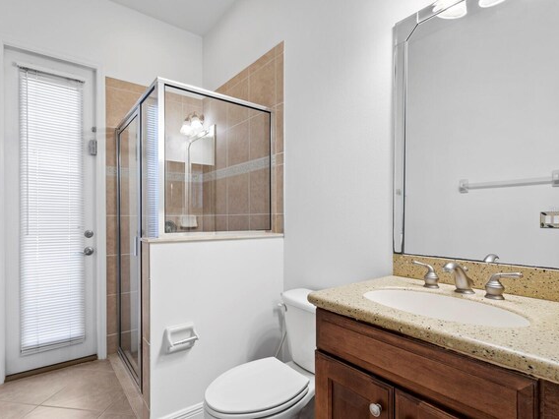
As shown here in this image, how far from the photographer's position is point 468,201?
117 cm

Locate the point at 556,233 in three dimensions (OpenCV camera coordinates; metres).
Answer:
(0.87, 0.08, 0.98)

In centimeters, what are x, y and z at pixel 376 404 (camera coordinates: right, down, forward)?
(26, 53, 83)

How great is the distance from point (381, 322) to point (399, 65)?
1125 mm

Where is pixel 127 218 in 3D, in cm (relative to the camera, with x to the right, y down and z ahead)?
(-111, 7, 217)

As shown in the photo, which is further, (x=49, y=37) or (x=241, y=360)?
(x=49, y=37)

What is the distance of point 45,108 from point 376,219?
2472 mm

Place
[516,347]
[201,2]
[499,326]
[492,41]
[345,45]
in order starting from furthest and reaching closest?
[201,2] > [345,45] > [492,41] > [499,326] > [516,347]

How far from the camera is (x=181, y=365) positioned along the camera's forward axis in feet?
5.32

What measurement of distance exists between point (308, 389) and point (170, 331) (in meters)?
0.75

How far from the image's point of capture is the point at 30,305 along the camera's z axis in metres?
2.15

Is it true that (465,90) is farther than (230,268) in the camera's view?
No

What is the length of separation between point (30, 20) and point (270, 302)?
8.59 feet

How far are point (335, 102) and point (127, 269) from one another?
1.77 metres

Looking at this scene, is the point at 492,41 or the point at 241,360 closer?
the point at 492,41

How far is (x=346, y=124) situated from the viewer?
160 centimetres

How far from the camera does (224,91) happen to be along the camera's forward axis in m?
2.65

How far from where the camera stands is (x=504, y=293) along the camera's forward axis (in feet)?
3.50

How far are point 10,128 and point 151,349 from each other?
1.88 meters

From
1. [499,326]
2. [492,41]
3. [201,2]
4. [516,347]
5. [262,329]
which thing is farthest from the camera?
[201,2]

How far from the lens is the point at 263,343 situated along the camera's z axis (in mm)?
1971

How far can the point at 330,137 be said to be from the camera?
1700mm

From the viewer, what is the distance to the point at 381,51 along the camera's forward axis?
144 centimetres
